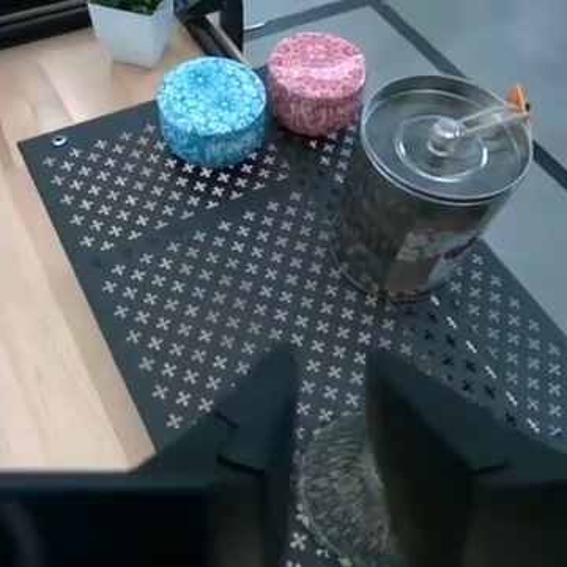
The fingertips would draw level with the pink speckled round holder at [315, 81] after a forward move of 23 cm.
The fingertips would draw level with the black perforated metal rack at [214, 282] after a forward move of 16 cm.
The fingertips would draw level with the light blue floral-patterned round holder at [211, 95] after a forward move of 21 cm.
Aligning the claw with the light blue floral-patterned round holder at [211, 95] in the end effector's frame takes 5 cm to the left and 5 cm up.
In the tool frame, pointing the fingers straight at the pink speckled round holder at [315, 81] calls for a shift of 1 cm to the right and 6 cm up.
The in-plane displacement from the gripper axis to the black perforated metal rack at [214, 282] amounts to 5 cm to the left and 4 cm down.
